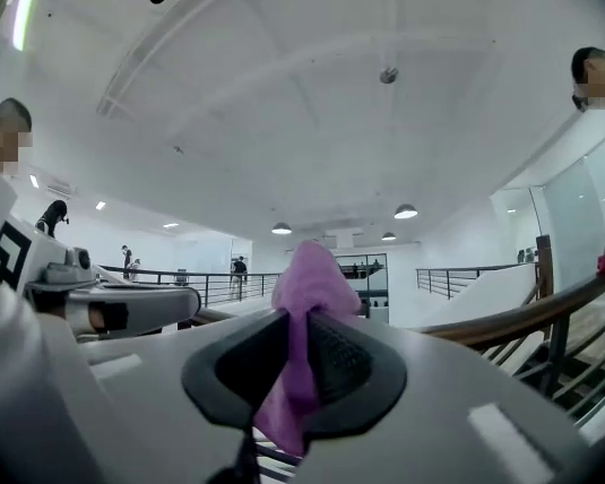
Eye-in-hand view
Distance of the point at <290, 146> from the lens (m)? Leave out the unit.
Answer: 3.08
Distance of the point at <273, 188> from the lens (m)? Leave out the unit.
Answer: 4.64
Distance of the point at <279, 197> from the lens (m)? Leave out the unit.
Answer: 5.13
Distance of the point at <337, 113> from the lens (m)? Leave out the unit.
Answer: 2.29
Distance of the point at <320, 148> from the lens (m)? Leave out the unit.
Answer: 3.11
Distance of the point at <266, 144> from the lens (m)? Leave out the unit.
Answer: 3.00
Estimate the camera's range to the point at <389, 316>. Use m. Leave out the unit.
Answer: 6.70
